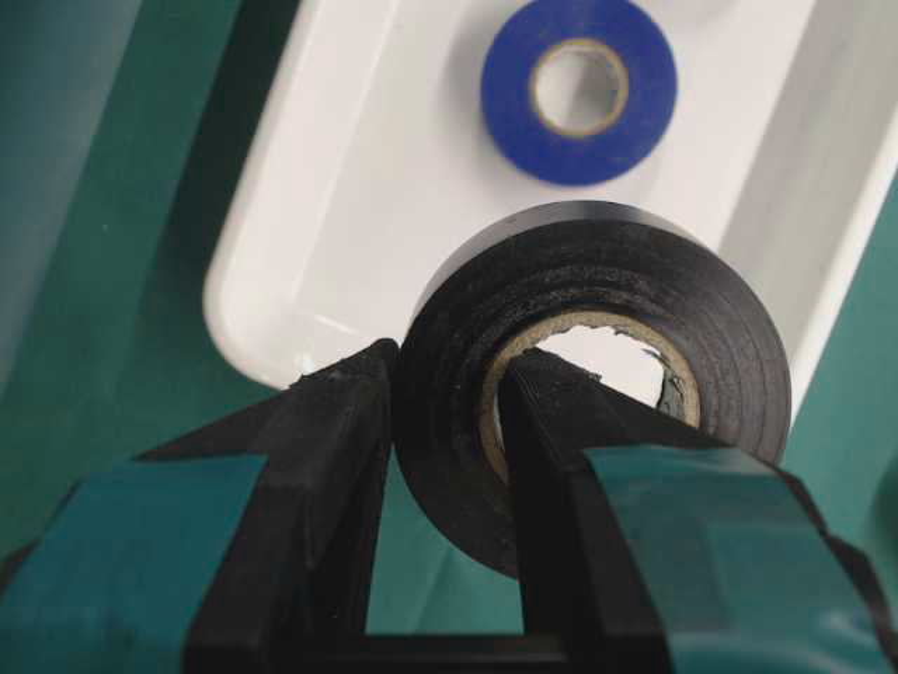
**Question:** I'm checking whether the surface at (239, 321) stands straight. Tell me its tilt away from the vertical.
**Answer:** 17 deg

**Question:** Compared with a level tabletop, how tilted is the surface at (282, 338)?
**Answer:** 72 deg

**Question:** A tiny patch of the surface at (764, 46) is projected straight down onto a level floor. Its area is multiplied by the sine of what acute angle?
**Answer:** 90 deg

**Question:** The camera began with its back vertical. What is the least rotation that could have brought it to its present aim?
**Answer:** 84 deg

